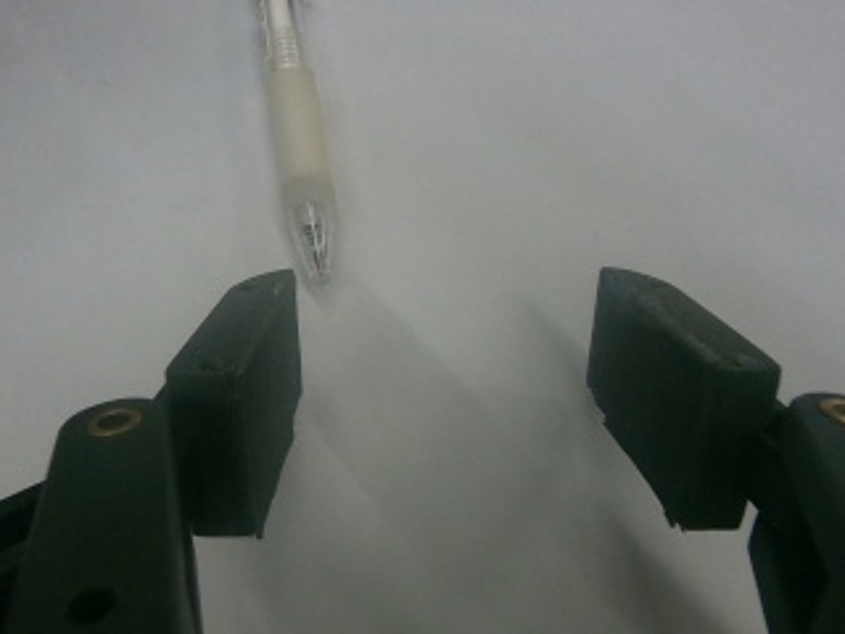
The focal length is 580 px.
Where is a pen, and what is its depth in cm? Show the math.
Position in the image: (291, 88)
Edges: (276, 144), (323, 136)
Size in pixels = sqrt((323 - 276)**2 + (144 - 136)**2) = 48 px
Physical size ~ 1.1 cm
Distance from the camera = focal length * physical size / size in pixels = 580 * 1.1 / 48 = 13.3 cm
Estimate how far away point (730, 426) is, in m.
0.068
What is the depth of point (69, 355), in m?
0.116
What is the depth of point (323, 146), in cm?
13.3
